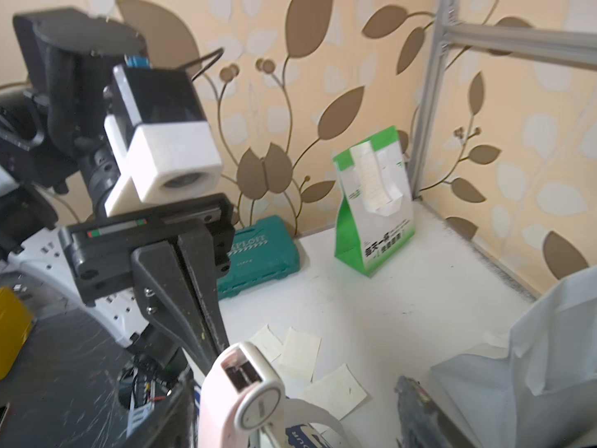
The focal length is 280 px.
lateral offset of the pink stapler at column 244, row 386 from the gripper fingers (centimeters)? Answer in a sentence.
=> The TCP must translate sideways to align with the pink stapler at column 244, row 386, by 2.2 centimeters left.
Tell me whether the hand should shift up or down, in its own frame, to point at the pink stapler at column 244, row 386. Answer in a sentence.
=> For pointing at the pink stapler at column 244, row 386, the required vertical shift in the tool frame is down.
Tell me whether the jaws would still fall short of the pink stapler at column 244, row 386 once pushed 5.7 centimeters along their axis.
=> no
